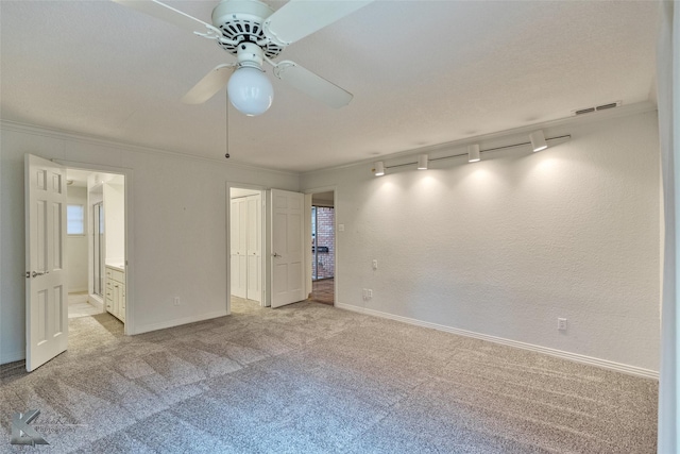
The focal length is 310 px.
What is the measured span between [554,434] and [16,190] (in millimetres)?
5183

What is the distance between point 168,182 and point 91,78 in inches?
88.4

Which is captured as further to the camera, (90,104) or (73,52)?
(90,104)

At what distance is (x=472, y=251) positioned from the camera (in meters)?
3.87

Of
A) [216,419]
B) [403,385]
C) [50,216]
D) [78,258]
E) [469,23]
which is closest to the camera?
[469,23]

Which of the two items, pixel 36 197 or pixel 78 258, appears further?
pixel 78 258

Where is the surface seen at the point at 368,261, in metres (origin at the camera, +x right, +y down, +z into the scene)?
(0.45, 0.54, 4.97)

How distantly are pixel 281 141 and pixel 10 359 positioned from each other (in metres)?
3.60

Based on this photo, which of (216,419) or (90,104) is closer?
(216,419)

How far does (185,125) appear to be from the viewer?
3291 mm

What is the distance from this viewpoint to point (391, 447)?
193 centimetres

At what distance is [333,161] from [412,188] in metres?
1.39

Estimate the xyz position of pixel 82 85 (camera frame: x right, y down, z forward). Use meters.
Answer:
(-1.94, -1.07, 2.36)

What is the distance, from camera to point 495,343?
3641 millimetres

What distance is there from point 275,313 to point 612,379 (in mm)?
4108

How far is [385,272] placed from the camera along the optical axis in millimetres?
4750

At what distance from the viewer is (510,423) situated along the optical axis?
84.7 inches

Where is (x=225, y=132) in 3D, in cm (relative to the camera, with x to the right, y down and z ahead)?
(-128, -106, 351)

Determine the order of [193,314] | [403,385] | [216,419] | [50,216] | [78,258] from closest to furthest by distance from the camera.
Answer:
[216,419] < [403,385] < [50,216] < [193,314] < [78,258]

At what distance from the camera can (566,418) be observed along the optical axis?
87.0 inches

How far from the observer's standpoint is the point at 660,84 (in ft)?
4.12

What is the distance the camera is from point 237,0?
1314 millimetres

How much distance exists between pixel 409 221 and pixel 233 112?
2.71m
